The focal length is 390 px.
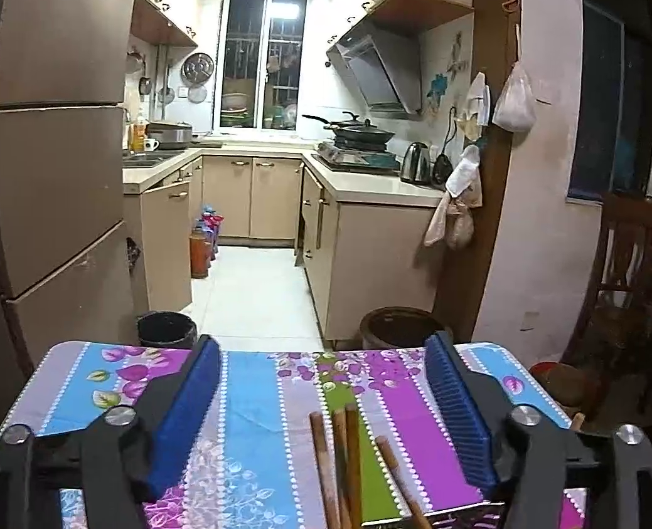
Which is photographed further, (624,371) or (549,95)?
(624,371)

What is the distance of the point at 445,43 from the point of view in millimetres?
1653

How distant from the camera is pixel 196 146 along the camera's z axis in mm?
2833

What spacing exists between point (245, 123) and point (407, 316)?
240.5 centimetres

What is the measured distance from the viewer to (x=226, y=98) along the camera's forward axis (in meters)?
3.126

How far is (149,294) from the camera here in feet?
5.297

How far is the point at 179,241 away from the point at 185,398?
6.053ft

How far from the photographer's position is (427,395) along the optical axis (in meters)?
0.518

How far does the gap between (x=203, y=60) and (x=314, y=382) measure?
3.145m

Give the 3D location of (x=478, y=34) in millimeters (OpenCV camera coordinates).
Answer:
(638, -936, 1300)

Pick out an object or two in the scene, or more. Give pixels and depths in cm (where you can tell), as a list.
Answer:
- dark bin (166, 328): 150.8 cm
- tall brown fridge (53, 111): 59.6 cm
- wooden chair (618, 261): 151.6 cm
- spatula (415, 508)
- clay pot (398, 327): 170.0 cm

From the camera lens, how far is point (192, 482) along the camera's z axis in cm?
34.5

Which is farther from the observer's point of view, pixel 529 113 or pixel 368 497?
pixel 529 113

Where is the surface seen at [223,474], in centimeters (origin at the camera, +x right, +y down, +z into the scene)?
(-10.9, 22.8, 36.4)

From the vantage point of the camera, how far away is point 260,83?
3147mm

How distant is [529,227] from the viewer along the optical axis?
140.8 cm

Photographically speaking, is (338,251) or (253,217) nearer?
(338,251)

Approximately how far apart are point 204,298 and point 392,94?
1651 mm
